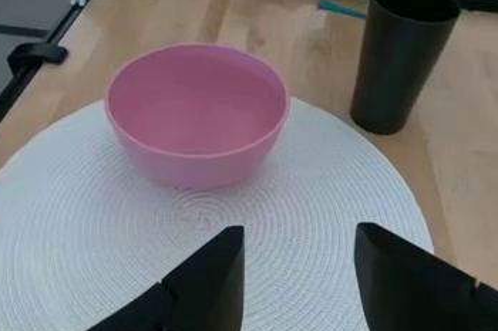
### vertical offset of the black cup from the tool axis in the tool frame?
Up 3 mm.

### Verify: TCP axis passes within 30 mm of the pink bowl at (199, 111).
No.

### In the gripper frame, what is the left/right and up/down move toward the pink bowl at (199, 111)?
Left 62 mm; down 53 mm.

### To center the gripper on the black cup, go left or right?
Right.

